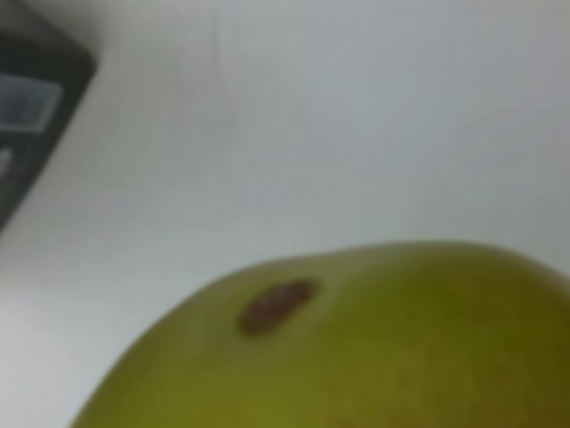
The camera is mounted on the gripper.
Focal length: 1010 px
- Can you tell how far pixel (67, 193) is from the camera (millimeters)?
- Roughly 230 mm
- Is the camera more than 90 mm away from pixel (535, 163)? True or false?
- True
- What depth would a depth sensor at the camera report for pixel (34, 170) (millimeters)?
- Roughly 226 mm
